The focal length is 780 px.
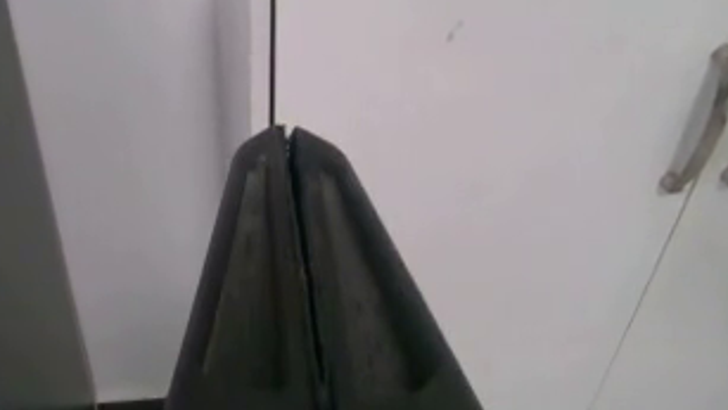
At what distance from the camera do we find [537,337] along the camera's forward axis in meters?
0.531

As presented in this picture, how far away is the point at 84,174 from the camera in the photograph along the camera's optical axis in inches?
27.16

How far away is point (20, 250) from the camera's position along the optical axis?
1.828ft

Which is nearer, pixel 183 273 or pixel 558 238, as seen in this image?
pixel 558 238

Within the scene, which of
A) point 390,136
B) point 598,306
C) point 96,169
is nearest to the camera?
point 390,136

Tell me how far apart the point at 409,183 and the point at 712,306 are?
25.1 centimetres

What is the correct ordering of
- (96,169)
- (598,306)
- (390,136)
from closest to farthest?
(390,136)
(598,306)
(96,169)

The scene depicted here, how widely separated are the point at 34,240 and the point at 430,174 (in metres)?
0.364

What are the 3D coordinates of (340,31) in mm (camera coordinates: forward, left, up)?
(342, 12, 76)

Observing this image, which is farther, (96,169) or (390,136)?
(96,169)

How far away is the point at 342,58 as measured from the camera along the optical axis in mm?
351

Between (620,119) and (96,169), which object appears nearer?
(620,119)

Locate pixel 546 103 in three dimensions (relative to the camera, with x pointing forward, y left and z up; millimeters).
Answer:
(398, -86, 50)

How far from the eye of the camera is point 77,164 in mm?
682

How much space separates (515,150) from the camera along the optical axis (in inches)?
16.31

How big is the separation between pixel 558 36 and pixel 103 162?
17.86 inches

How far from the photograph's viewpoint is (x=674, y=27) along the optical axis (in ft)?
1.268

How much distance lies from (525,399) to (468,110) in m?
0.273

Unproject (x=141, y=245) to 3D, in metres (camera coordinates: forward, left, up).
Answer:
(0.765, 0.227, -0.041)

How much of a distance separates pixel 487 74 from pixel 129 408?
728 mm

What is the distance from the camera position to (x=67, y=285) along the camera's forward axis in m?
0.749

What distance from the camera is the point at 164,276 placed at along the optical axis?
2.630 feet

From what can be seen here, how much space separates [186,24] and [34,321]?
270 mm
